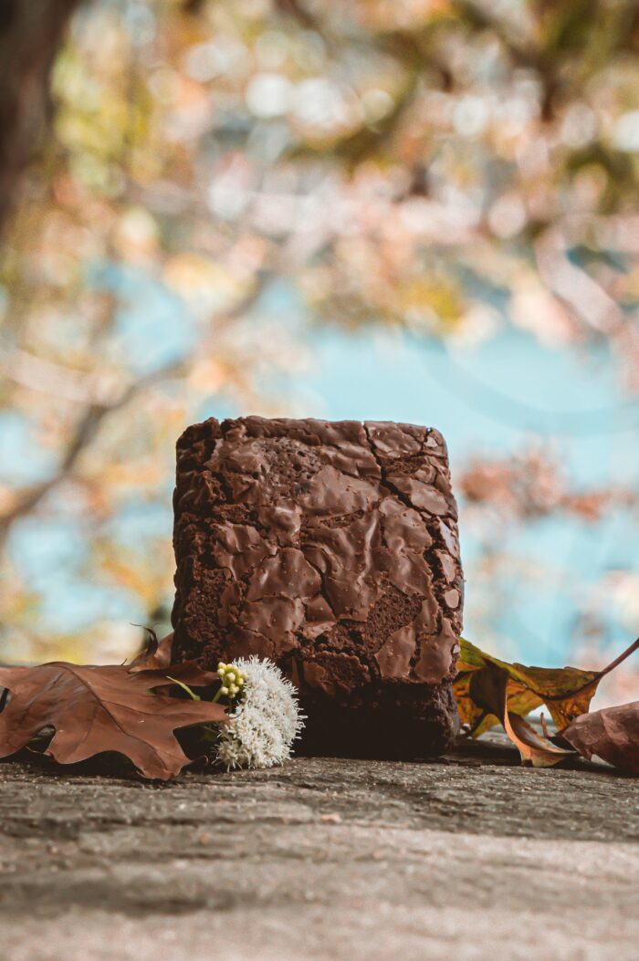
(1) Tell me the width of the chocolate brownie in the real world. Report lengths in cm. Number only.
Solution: 7
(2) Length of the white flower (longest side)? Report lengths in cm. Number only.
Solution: 2
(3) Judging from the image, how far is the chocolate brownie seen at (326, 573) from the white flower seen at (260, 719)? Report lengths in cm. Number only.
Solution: 4
